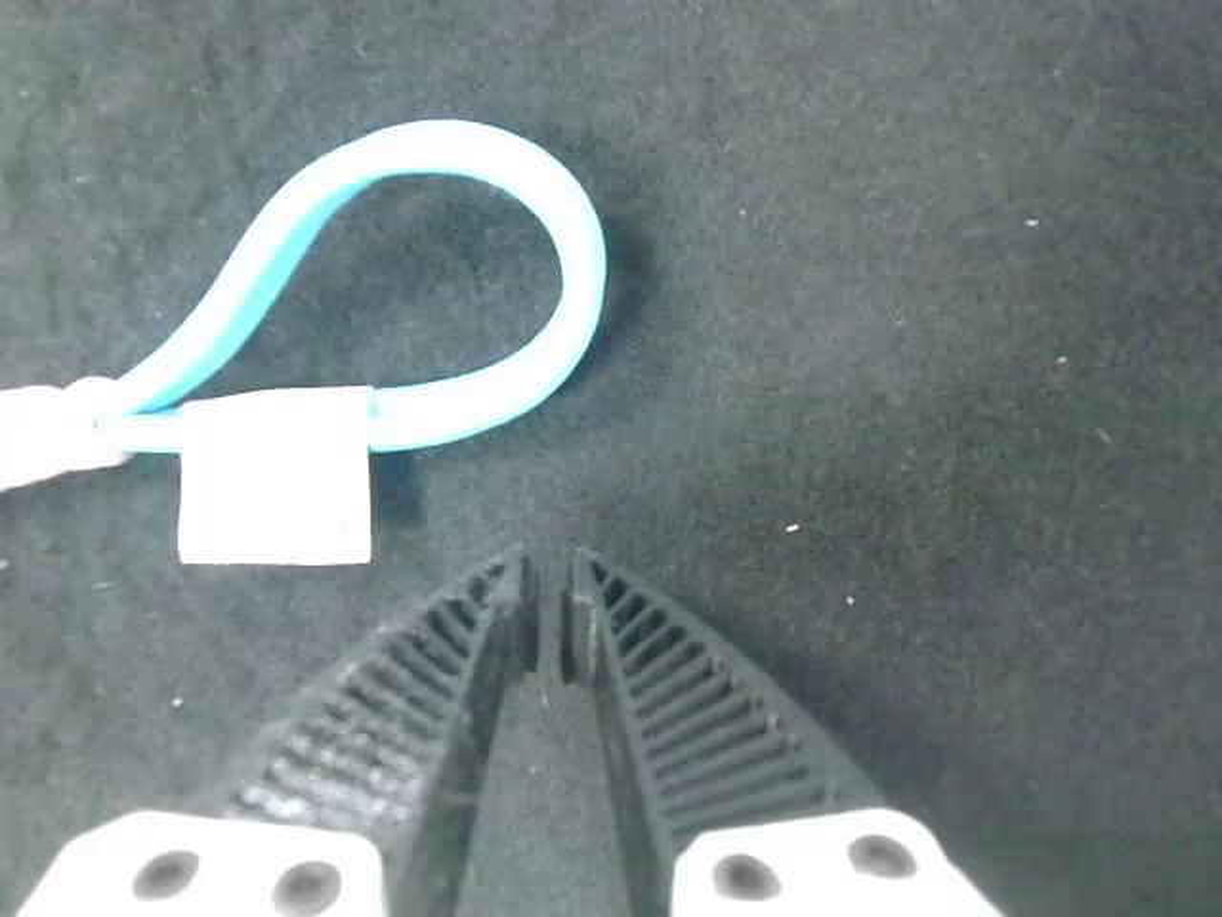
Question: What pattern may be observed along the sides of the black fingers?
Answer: The black fingers have a row of parallel ribs with open slots between them.

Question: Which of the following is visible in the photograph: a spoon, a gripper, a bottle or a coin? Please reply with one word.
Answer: Gripper

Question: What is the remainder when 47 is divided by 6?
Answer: The remainder when 47 is divided by 6 is 5.

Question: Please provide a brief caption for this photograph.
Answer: Looped cord near a robotic gripper

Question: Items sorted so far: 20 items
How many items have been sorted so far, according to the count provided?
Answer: 20 items

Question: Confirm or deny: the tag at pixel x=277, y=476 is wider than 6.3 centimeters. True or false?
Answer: false

